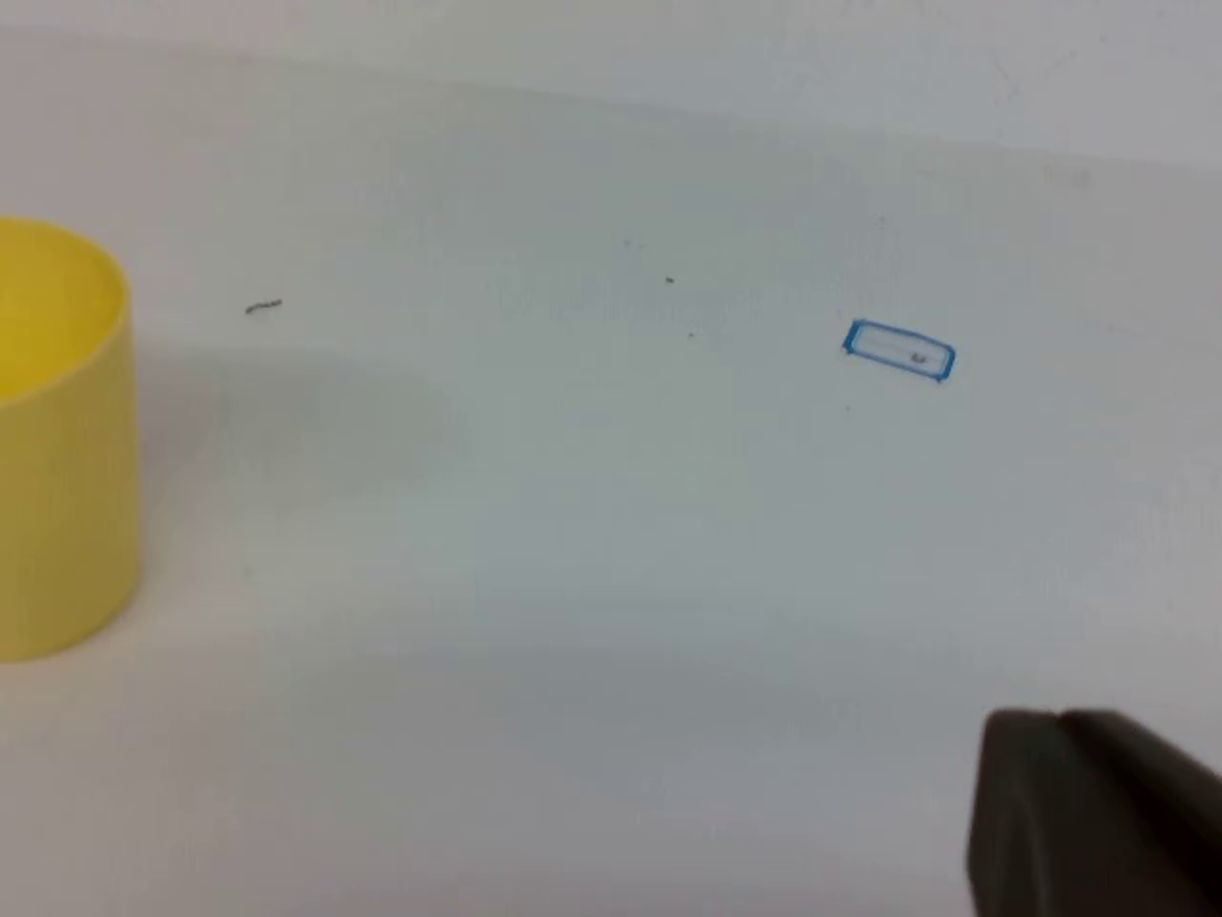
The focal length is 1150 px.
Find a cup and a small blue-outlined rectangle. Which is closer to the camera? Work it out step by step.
Cup: at (60, 440), depth ≈ 24.2 cm
Small blue-outlined rectangle: at (898, 352), depth ≈ 38.7 cm
Comparison: 24.2 < 38.7
Answer: cup
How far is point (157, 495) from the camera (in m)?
0.31
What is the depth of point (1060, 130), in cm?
49.2
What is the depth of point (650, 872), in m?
0.25
